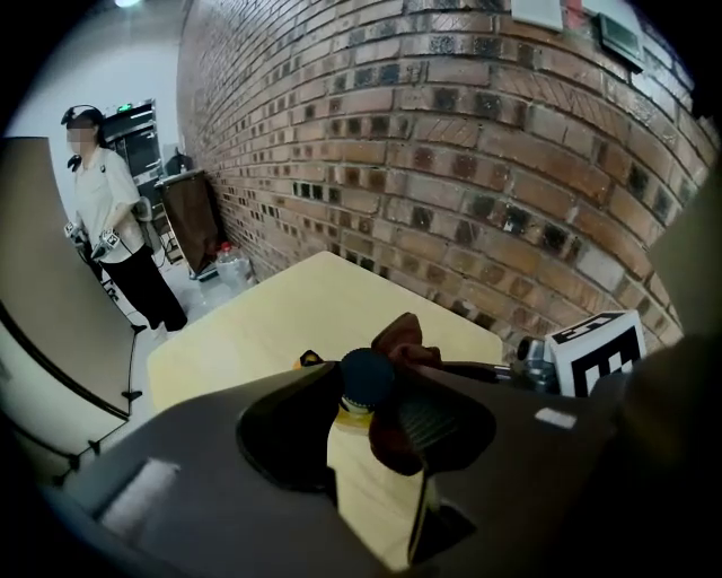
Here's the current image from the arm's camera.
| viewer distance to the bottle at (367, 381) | 9.1 cm |
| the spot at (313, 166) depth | 44.4 cm |
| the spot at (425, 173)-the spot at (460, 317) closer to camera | The spot at (425, 173) |
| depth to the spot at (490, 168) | 22.2 cm |
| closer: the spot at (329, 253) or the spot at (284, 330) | The spot at (284, 330) |
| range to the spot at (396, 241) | 41.8 cm |
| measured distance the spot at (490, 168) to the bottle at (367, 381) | 36.2 cm |
